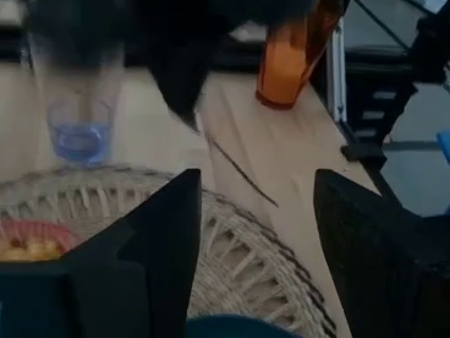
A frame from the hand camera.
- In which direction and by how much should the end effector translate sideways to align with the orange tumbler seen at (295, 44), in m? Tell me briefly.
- Something like 0.073 metres right.
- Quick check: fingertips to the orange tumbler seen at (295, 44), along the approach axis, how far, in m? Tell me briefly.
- I'd say 0.412 metres.
